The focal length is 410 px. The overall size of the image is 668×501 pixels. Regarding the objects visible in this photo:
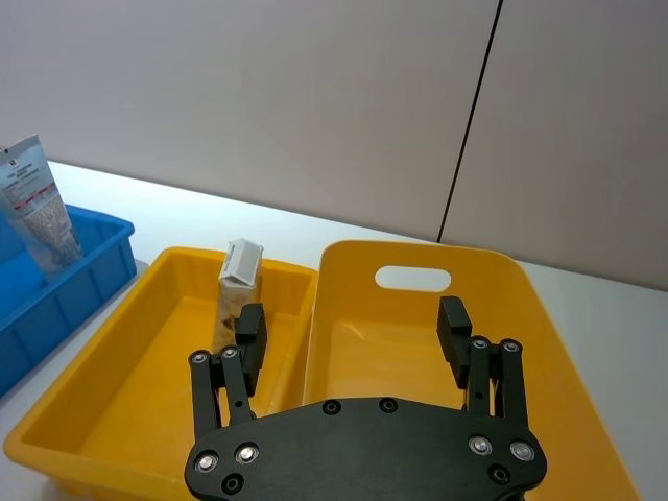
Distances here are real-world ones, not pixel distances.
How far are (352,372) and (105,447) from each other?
223 mm

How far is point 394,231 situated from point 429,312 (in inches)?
6.70

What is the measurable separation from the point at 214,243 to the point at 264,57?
0.791 ft

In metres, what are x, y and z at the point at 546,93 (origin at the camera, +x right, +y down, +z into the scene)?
(0.217, -0.161, 0.418)

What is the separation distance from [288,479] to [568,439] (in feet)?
0.814

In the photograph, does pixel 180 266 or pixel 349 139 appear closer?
pixel 180 266

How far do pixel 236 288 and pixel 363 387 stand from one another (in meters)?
0.159

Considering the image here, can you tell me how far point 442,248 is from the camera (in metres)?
0.374

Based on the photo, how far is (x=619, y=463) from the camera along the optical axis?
0.227m

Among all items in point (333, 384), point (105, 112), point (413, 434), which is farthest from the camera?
point (105, 112)

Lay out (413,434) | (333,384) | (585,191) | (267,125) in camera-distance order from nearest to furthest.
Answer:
1. (413,434)
2. (333,384)
3. (585,191)
4. (267,125)

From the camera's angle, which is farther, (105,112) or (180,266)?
(105,112)

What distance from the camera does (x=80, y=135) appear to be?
2.136ft

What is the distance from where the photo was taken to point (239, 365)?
0.150m

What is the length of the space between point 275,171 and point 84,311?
293 millimetres

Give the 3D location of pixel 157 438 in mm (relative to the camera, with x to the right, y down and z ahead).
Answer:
(-150, 159, 340)

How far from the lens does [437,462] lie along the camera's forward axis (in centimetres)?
10.7

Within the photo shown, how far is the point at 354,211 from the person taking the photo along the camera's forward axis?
1.902 feet

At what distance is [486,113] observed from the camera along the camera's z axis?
44.6 centimetres

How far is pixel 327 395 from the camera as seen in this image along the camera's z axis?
38.8 cm

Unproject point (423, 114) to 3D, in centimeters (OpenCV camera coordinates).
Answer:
(10.0, -15.5, 46.7)

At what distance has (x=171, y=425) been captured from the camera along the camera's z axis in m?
0.349
